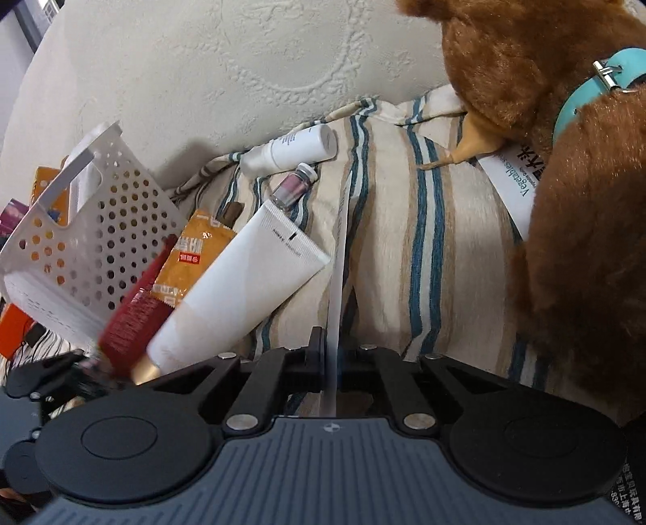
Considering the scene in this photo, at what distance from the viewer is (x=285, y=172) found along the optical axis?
249 millimetres

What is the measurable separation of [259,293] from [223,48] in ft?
0.746

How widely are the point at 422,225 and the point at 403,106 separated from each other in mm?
126

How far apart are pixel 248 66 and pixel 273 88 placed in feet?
0.108

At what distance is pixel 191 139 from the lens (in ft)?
0.973

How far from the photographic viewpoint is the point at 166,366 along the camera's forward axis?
0.510 ft

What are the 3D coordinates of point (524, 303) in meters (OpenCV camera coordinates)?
(0.078, 0.017, 0.103)

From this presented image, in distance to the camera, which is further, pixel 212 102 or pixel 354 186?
pixel 212 102

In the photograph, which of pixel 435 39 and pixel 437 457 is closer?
pixel 437 457

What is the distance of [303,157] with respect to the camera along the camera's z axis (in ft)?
0.749

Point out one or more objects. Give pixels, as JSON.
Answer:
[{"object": "thin flat sachet", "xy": [338, 258]}]

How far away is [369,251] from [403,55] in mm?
163

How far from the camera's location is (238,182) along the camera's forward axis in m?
0.279

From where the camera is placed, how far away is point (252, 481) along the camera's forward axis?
37mm

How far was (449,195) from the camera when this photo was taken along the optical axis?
152 mm

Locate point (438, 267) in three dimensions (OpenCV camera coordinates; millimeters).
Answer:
(50, 3, 135)

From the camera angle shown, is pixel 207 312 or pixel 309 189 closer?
pixel 207 312

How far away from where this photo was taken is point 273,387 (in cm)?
7.2
